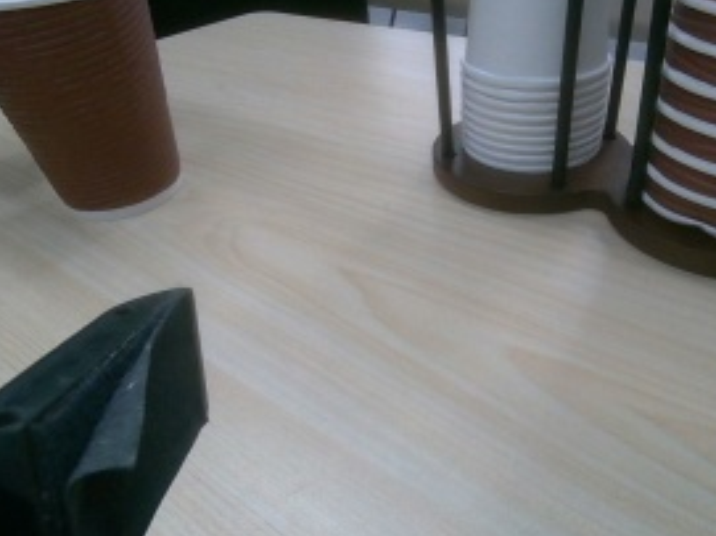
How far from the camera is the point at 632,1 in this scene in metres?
0.262

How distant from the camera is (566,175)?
0.265 metres

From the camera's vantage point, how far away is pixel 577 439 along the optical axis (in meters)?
0.169

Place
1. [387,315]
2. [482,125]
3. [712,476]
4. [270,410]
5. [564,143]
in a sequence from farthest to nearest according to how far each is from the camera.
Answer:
[482,125], [564,143], [387,315], [270,410], [712,476]

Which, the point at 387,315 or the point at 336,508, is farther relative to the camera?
the point at 387,315

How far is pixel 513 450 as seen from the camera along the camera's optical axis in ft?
0.559

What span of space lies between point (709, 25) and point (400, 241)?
149mm

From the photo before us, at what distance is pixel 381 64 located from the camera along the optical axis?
0.487 metres

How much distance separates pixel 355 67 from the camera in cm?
49.0

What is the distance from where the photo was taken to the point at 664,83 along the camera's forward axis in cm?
21.0

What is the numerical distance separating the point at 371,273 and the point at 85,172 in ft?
0.519

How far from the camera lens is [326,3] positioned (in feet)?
4.234

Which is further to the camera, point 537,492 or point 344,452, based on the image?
point 344,452

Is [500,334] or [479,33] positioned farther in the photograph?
[479,33]

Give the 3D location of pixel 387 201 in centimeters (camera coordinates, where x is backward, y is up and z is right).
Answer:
(-30.0, 3.4, 1.6)

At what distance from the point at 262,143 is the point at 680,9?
255mm

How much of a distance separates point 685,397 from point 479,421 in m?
0.068

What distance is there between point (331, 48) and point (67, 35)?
315 mm

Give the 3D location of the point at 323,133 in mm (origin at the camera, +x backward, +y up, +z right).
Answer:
(-381, 88, -21)

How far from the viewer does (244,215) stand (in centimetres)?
30.6

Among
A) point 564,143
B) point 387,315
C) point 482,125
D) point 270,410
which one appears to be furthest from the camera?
point 482,125

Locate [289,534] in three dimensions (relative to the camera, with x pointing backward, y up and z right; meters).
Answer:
(-0.161, -0.073, -0.018)

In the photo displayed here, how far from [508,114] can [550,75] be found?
0.087 ft
